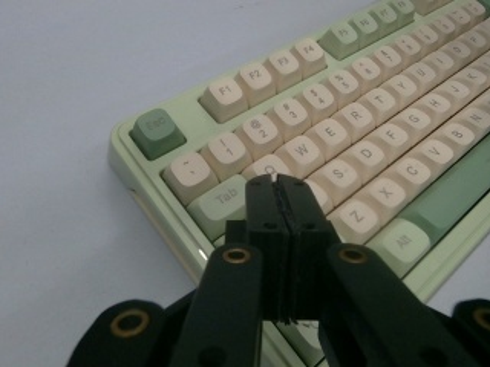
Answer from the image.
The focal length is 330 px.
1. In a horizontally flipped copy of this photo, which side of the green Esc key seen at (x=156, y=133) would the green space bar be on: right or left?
Left.
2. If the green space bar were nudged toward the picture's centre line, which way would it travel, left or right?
Left.
